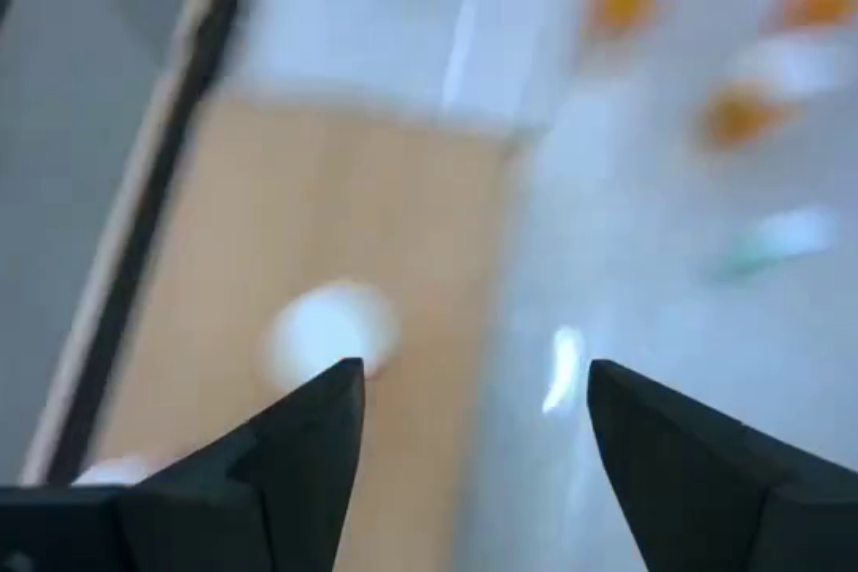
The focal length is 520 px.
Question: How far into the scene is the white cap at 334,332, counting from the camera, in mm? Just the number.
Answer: 239

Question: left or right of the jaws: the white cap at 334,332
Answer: left

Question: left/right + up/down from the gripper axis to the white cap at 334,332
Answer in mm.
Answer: 56 left; 45 down

